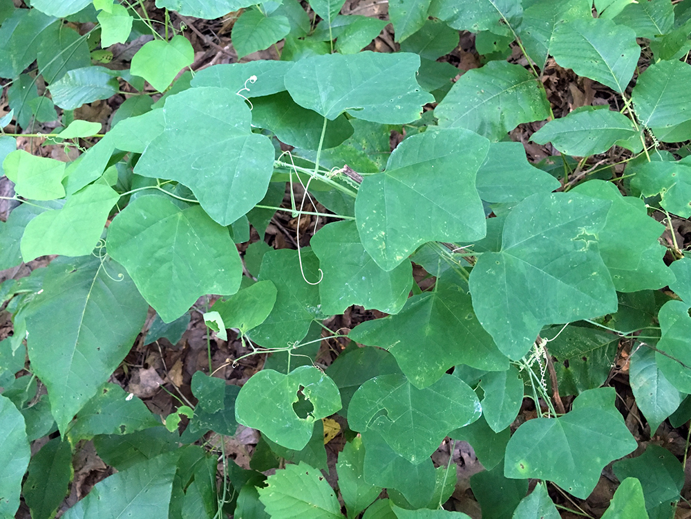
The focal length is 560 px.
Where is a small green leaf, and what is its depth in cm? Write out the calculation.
Position in the image: (361, 88)
Edges: (285, 80), (433, 98)
Span in pixels = √((433 - 285)² + (98 - 80)²) = 149 px
Real span ≈ 7.6 cm
Depth = focal length · real span / span in pixels = 560 · 7.6 / 149 = 28.6 cm
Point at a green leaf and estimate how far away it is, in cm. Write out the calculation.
Position in the image: (81, 329)
Edges: (60, 430), (100, 259)
Span in pixels = √((100 - 60)² + (430 - 259)²) = 176 px
Real span ≈ 10.5 cm
Depth = focal length · real span / span in pixels = 560 · 10.5 / 176 = 33.4 cm
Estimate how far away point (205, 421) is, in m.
0.438
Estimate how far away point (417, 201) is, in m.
0.267
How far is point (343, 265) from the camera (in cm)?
29.9
